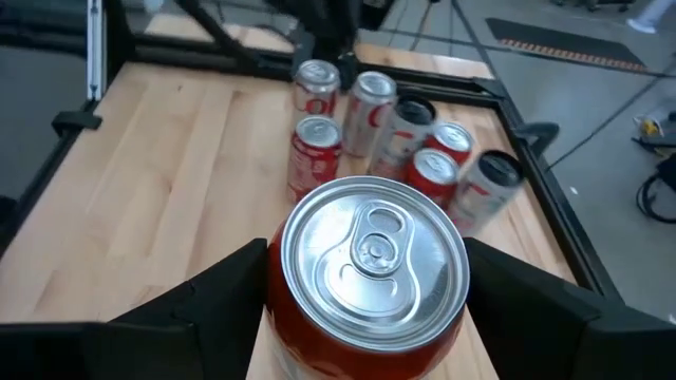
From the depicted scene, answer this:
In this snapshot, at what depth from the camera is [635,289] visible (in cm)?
154.4

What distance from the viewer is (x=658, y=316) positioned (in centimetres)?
147.5

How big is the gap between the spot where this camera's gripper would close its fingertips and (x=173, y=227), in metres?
0.39

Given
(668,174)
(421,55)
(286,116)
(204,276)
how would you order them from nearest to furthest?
(204,276), (286,116), (421,55), (668,174)

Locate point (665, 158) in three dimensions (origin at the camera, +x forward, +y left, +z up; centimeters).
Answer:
(220.8, -214.7, 22.3)

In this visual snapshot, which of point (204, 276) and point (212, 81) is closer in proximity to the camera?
point (204, 276)

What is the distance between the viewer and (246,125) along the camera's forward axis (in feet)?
1.84

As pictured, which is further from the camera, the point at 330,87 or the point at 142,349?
the point at 330,87

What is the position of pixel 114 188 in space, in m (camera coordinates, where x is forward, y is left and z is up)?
(0.448, 0.290, 0.006)

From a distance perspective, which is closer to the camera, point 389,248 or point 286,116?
point 389,248

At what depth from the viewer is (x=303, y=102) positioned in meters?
0.49

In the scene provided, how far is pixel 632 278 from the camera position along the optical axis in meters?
1.58

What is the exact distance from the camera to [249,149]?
53.1cm

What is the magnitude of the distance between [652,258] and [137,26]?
90.25 inches

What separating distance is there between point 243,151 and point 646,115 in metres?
3.26

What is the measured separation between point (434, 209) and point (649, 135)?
3.13 metres

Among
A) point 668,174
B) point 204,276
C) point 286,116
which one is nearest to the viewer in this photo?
point 204,276

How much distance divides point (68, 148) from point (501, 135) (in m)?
0.72

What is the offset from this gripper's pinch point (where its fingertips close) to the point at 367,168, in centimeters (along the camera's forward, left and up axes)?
(43.9, -4.0, 5.8)

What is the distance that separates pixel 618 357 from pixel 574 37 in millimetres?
4165

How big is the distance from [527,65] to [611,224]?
5.012ft

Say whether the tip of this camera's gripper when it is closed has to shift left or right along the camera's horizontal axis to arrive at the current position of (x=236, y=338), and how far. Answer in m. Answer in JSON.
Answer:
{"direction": "left", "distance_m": 0.033}

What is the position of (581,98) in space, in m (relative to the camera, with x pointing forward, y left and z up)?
(2.561, -1.855, 0.712)

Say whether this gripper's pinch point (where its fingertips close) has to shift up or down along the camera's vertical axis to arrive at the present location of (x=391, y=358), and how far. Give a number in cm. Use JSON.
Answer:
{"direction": "down", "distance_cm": 2.0}

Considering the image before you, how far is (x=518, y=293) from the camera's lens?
0.07 metres

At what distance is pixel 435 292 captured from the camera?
89 mm

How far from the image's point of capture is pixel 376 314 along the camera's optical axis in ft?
0.28
